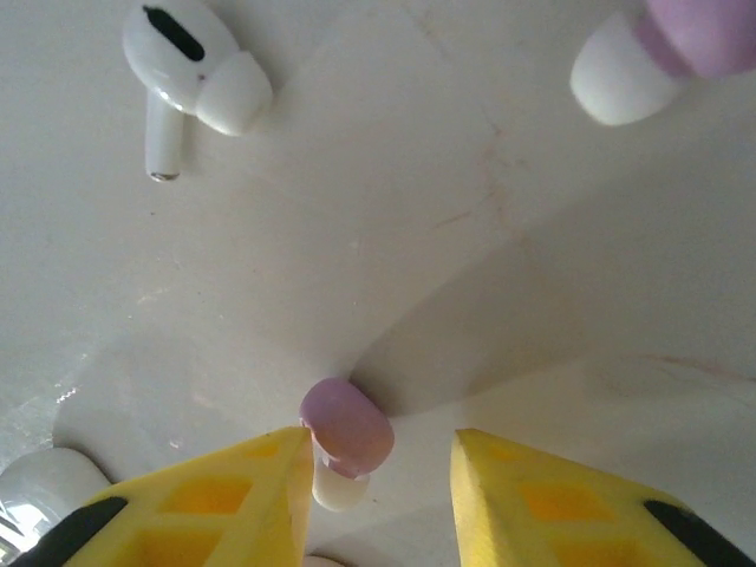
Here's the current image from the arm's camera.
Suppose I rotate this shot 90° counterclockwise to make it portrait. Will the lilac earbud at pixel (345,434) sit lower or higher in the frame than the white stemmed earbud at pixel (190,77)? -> Higher.
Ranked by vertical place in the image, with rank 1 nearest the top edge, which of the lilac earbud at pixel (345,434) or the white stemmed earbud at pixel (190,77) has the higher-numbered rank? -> The lilac earbud.
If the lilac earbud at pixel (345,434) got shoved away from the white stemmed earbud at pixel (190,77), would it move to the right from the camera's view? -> Yes.
